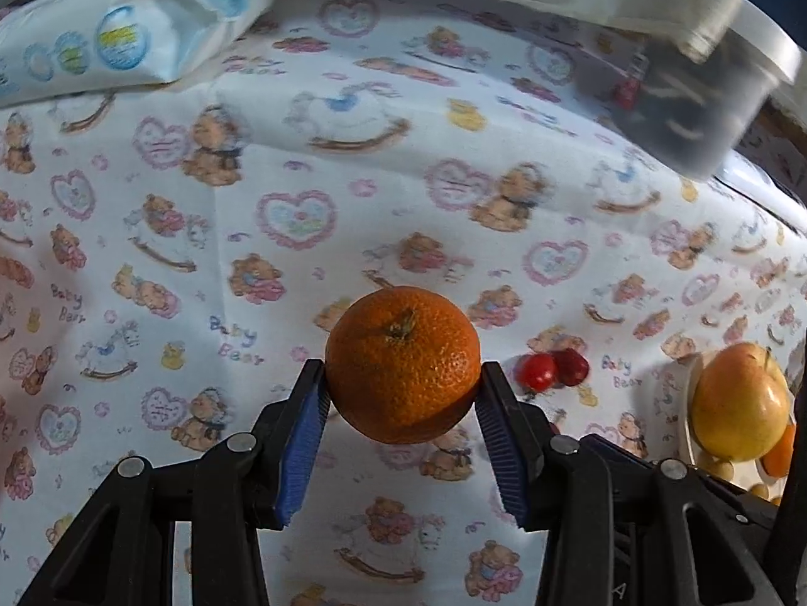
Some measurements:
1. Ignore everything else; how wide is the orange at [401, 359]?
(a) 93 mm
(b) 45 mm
b
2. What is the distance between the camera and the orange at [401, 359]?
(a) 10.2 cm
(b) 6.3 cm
a
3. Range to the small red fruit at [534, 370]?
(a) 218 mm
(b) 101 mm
a
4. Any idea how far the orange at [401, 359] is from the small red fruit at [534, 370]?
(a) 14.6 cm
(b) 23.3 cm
a
